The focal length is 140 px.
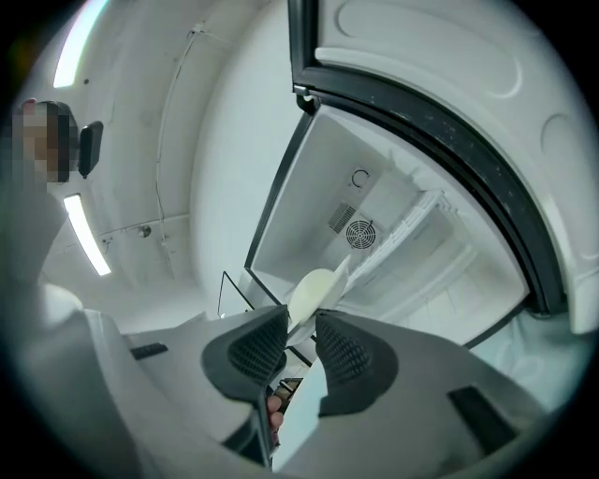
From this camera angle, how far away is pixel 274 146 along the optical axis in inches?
29.36

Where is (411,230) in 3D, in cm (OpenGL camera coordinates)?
(15.5, 1.0, -16.8)

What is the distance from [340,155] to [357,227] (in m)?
0.191

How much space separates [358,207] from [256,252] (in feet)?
0.923

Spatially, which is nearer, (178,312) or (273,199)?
(273,199)

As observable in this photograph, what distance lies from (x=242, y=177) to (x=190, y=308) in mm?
2878

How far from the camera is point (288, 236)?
357 mm

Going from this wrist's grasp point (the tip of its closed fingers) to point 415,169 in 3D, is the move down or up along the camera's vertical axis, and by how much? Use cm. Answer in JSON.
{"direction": "up", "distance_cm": 14.4}

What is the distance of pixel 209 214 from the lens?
141.5 cm

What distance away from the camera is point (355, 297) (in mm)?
418

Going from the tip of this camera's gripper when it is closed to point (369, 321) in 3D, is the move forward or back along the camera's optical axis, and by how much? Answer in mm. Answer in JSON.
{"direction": "back", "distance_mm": 32}

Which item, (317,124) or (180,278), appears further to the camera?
(180,278)

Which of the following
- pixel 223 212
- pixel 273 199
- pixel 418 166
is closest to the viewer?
pixel 418 166

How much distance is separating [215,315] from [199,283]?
0.742 metres

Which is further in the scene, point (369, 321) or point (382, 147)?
point (382, 147)

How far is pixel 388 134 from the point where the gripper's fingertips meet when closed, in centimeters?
19.8

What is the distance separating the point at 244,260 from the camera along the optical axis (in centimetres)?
120.9

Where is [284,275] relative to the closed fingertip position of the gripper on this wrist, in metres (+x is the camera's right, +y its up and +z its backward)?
(-0.037, -0.048, -0.263)

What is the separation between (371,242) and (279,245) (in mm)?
242

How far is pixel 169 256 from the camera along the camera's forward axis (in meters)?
2.052

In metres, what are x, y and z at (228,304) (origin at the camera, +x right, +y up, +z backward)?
(-0.795, -0.741, -1.386)

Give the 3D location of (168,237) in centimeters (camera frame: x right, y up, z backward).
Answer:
(-217.1, 1.0, -183.7)

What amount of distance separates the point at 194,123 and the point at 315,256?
196.7 cm

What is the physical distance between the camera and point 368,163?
30.1 cm

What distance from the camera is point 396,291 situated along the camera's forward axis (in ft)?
1.157

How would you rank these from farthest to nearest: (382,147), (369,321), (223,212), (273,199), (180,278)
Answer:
(180,278)
(223,212)
(273,199)
(382,147)
(369,321)

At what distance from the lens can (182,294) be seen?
2.318 meters
